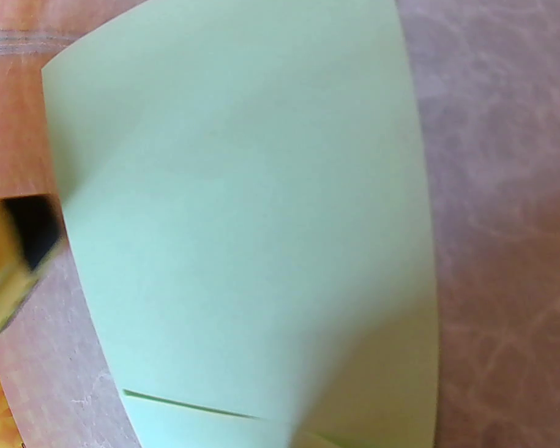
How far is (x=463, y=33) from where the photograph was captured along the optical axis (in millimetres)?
52

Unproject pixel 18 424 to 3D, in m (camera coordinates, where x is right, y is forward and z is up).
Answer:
(-0.382, 0.443, -0.280)

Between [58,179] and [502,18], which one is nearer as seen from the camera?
[502,18]

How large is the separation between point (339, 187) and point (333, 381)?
37 mm

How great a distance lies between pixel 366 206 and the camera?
6.6cm

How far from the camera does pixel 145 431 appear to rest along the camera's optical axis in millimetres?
131

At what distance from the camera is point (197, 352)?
0.10 meters

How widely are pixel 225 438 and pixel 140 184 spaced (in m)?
0.07

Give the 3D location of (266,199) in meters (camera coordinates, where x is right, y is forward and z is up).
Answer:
(-0.002, 0.079, 0.005)

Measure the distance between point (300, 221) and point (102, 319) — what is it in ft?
0.32

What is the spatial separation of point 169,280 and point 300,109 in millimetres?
58

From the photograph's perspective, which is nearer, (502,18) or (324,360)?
(502,18)

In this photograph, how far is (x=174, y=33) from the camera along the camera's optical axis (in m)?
0.09

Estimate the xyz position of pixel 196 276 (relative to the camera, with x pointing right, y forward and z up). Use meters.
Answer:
(-0.020, 0.096, -0.012)

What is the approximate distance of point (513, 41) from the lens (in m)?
0.05

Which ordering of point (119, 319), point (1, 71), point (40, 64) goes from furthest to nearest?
point (1, 71) → point (40, 64) → point (119, 319)

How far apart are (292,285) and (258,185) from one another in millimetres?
20

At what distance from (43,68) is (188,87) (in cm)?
12.0

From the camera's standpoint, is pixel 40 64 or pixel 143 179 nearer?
pixel 143 179

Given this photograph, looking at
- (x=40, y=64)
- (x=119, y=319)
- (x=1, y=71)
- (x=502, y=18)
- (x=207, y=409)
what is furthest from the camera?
(x=1, y=71)

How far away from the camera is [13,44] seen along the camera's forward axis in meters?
0.21

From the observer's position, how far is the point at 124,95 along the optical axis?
107mm

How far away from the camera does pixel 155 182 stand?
10.2cm
